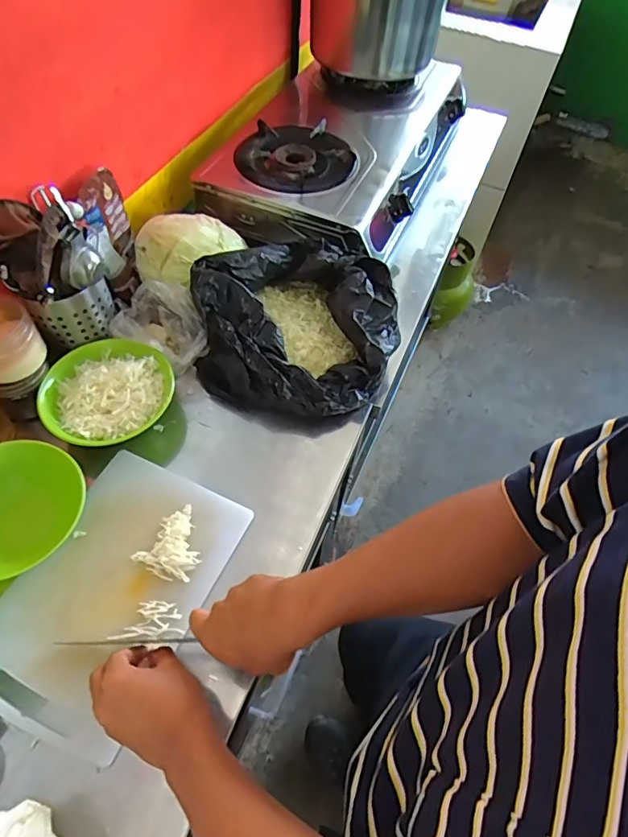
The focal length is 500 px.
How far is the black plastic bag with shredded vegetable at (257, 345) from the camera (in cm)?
74.6
